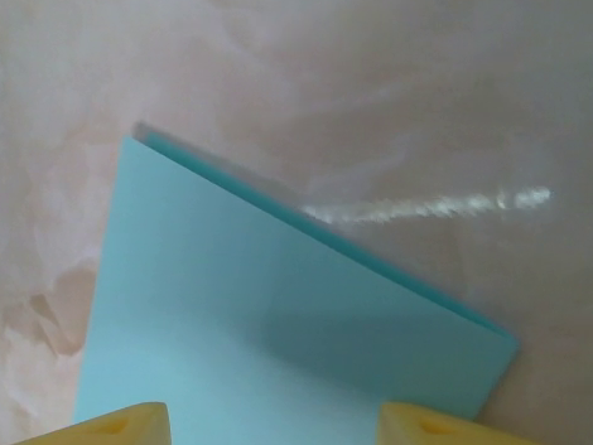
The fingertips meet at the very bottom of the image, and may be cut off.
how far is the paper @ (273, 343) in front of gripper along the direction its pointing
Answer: 2.2 centimetres
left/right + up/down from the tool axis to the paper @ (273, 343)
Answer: 0.0 centimetres left; 0.2 centimetres up
